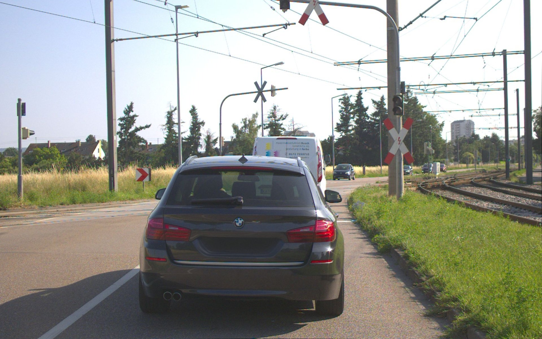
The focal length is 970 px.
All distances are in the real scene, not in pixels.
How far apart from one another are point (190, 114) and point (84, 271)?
1337 inches

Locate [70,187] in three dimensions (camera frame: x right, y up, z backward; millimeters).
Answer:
(-7030, -749, -34298)

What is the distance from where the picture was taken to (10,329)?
8.23 metres

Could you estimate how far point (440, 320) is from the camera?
880 centimetres

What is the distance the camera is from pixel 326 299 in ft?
25.7

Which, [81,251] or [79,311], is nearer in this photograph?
[79,311]

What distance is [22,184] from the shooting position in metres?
32.8

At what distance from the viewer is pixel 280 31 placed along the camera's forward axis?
32746 mm

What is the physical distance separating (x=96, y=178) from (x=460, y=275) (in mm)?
27603

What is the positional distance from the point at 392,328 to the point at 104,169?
32.3 meters

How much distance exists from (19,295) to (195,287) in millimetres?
3103

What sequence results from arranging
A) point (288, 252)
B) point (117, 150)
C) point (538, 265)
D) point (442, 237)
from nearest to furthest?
1. point (288, 252)
2. point (538, 265)
3. point (442, 237)
4. point (117, 150)

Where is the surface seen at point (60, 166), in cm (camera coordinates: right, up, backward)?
(-773, -1, -3582)

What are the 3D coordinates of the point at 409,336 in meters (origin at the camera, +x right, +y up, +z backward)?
(1.16, -1.41, -8.03)

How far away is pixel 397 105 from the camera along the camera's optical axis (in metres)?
29.3

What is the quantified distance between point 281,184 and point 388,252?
6.63m

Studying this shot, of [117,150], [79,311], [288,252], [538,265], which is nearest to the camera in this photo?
[288,252]

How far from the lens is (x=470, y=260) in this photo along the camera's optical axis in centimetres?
1121

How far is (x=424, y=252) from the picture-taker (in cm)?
1235

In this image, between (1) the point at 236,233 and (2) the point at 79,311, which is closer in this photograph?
(1) the point at 236,233

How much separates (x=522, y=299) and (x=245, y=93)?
160 ft

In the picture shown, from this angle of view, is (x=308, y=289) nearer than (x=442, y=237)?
Yes

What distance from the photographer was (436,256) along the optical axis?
11.8 meters
